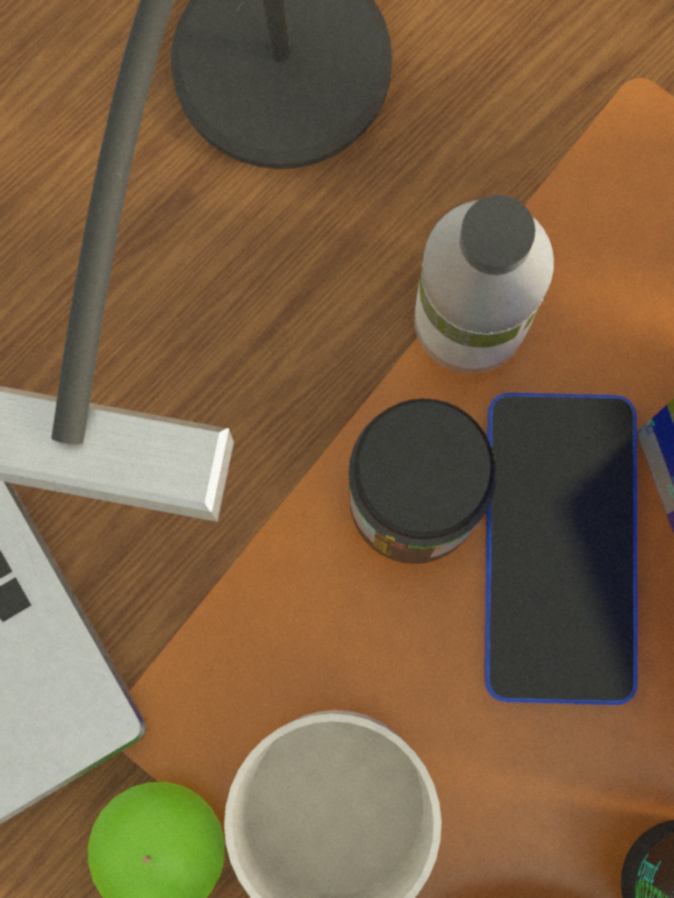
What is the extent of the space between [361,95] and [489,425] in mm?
178

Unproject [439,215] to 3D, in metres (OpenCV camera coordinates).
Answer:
(0.052, -0.119, 0.787)

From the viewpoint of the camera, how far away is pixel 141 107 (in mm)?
445

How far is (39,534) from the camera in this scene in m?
0.76

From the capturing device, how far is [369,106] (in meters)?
0.78

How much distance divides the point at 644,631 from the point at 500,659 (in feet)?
0.24

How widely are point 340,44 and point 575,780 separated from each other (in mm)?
383

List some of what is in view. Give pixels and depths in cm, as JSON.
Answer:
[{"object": "bottle", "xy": [481, 284], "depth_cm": 64.7}]

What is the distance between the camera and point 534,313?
0.69m

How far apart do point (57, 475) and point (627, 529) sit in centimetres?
37.8

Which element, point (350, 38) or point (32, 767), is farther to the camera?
point (350, 38)

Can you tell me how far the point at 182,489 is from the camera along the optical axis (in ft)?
1.47

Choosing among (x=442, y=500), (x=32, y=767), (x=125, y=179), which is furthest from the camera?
(x=32, y=767)

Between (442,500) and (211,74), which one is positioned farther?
(211,74)

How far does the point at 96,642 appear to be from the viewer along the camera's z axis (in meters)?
0.74

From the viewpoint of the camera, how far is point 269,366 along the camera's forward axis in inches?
30.54

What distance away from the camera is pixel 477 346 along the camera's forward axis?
2.329 ft

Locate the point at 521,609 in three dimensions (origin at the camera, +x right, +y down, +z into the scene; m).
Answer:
(0.089, 0.077, 0.747)
